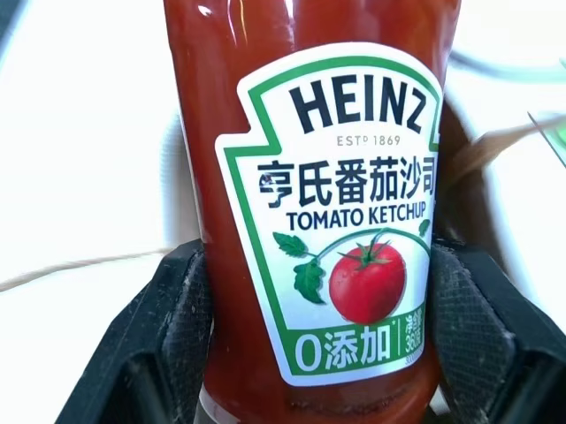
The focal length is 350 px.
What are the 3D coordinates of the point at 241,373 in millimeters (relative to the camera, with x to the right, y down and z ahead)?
(-8, 35, 78)

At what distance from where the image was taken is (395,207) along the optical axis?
0.07 meters

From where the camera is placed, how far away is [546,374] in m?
0.05

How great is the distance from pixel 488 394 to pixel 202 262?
6.1 centimetres

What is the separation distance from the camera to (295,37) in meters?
0.06

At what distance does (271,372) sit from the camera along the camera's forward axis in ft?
0.24

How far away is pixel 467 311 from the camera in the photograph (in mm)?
68

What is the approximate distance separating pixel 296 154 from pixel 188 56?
0.03 metres

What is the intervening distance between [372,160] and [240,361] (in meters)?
0.05

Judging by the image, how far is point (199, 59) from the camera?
64 mm

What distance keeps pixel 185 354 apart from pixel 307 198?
3.8 cm

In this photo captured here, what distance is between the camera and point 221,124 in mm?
65

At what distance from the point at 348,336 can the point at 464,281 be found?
25 mm

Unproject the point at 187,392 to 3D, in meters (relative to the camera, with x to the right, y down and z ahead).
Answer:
(-0.018, 0.035, 0.068)

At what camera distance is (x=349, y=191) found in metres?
0.07

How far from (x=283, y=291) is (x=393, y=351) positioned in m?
0.03

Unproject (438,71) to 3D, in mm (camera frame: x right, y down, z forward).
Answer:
(33, -30, 71)

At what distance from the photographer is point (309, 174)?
6.6cm
